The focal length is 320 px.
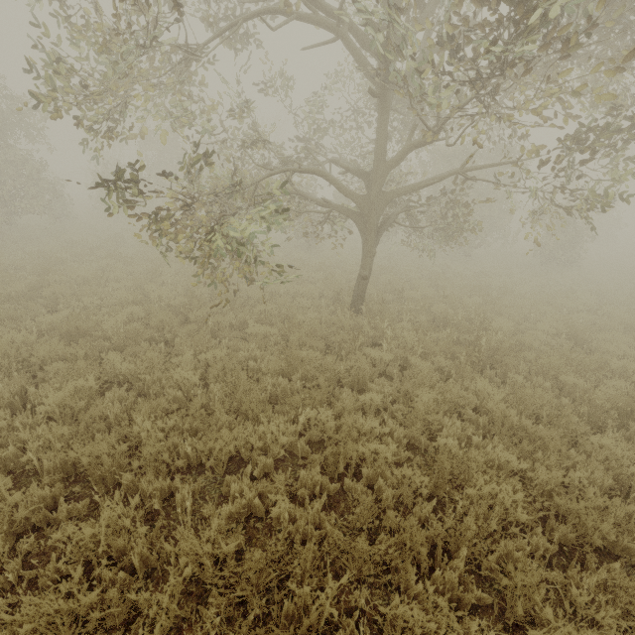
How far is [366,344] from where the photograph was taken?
27.0ft

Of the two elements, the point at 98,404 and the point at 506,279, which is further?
the point at 506,279

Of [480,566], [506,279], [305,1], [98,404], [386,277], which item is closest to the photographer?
[480,566]

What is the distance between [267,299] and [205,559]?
25.3ft

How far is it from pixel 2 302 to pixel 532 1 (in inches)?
474

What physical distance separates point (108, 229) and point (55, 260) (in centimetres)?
718

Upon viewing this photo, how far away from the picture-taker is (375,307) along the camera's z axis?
918 cm

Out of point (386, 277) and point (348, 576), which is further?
point (386, 277)

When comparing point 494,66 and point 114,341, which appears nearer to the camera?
point 494,66

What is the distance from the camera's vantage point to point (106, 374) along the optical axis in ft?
19.5

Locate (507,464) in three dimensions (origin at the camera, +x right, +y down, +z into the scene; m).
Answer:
(2.72, 2.11, 4.54)

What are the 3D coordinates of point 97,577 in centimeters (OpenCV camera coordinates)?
(-211, 250, 304)

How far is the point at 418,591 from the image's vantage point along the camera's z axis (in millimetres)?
3004

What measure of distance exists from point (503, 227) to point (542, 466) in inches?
700

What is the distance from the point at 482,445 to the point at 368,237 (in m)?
5.72

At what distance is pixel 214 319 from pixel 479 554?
21.9ft

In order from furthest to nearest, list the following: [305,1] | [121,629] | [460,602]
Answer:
[305,1] → [460,602] → [121,629]

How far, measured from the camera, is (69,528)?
315 centimetres

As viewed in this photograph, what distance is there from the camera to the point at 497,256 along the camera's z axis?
18453 mm

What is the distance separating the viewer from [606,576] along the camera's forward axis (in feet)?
10.5

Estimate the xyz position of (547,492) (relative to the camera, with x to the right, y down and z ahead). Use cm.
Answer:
(308, 235, 426)

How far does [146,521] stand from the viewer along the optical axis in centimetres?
370

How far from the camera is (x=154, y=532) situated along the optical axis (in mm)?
3318
